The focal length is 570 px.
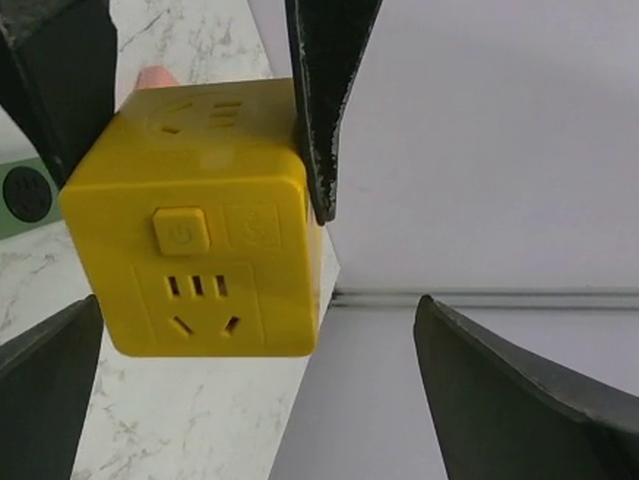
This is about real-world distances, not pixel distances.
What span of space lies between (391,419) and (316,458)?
0.387 feet

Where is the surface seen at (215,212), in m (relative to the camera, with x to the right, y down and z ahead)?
(-0.024, -0.006, 0.131)

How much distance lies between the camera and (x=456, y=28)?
67.5cm

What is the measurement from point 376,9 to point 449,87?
649 mm

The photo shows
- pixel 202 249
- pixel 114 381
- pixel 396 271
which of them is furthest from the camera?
pixel 396 271

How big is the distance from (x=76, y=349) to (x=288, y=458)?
739 mm

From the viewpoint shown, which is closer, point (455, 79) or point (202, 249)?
point (202, 249)

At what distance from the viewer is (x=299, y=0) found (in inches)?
4.30

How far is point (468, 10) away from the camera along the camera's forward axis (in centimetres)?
66.0

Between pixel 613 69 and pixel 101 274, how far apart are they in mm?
675

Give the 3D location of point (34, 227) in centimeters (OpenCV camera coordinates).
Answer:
(-18.7, -0.8, 35.7)

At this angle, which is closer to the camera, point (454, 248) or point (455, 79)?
point (455, 79)

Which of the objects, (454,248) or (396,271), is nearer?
(454,248)

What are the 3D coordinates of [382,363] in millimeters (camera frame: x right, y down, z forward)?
(95, 190, 898)

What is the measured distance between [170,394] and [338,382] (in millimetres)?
400

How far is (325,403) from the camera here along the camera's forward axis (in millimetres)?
865

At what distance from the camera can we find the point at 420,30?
2.254 feet

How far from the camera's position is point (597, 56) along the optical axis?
0.658m

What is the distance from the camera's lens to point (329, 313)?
39.62 inches

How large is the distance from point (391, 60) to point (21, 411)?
2.263ft

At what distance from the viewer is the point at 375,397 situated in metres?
0.854

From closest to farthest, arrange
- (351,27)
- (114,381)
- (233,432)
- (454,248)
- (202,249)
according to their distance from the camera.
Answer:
(351,27)
(202,249)
(114,381)
(233,432)
(454,248)

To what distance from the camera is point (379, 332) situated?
0.946m
